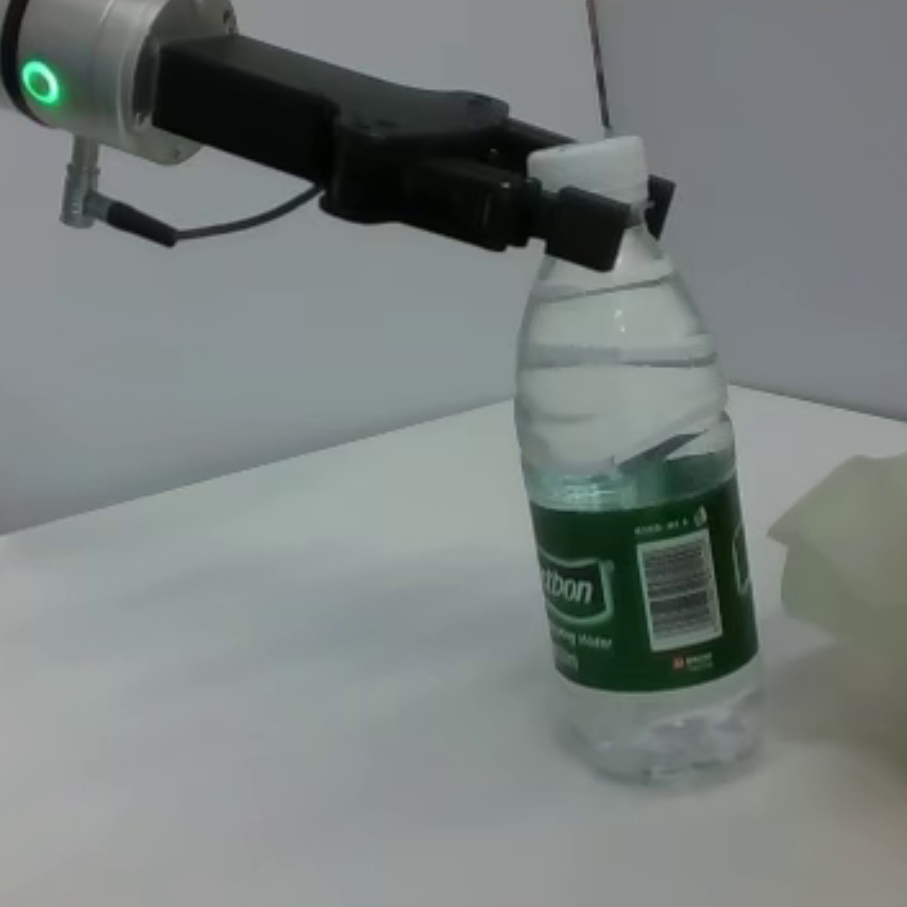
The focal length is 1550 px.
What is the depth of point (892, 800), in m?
0.419
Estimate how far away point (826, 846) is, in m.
0.403
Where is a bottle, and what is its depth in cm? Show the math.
Pixel: (623, 389)
Opposite edges: (587, 145), (672, 780)
Size in pixels = √((672 - 587)² + (780 - 145)²) = 641 px
True size ≈ 18.0 cm
Depth = focal length × true size / size in pixels = 1550 × 18.0 / 641 = 43.5 cm
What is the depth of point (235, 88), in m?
0.430
